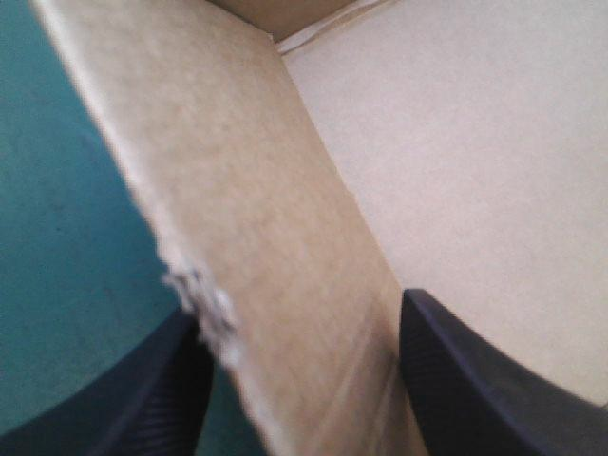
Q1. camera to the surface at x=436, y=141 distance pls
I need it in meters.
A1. 0.19

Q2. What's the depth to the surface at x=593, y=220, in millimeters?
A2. 184

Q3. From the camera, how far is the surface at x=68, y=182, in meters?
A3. 0.19

